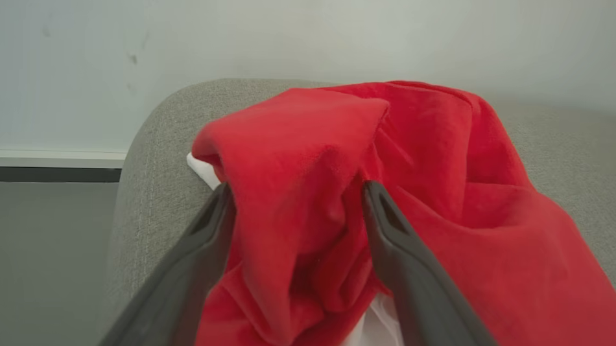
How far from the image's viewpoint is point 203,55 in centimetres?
39.9

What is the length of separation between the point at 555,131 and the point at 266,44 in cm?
33.5

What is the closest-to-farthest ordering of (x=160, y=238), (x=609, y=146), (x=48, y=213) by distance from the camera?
(x=160, y=238)
(x=609, y=146)
(x=48, y=213)

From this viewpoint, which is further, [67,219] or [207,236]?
[67,219]

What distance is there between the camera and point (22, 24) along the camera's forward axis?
13.44 inches

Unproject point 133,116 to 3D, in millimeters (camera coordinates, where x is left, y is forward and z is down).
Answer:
(255, 458, -82)

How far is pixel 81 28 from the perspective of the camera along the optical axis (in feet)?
1.164

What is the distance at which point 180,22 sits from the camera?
364mm

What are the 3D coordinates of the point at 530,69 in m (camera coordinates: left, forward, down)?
(-0.342, 0.472, -0.159)

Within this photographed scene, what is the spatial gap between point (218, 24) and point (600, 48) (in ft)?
1.807

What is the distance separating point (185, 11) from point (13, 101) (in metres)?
0.280

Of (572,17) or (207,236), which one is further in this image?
(572,17)

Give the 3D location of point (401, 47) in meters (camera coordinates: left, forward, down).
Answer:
(-0.126, 0.421, -0.168)

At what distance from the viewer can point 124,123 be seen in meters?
0.465

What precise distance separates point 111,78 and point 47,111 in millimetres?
118

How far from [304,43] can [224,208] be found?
355 mm

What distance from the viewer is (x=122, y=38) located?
370mm

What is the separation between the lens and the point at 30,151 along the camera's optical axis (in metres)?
0.481

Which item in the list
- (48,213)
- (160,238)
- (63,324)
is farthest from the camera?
(48,213)

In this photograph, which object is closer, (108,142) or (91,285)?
(91,285)

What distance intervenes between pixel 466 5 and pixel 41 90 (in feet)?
1.831

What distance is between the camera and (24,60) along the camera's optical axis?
37.4 centimetres

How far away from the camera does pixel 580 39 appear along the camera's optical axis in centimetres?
43.7
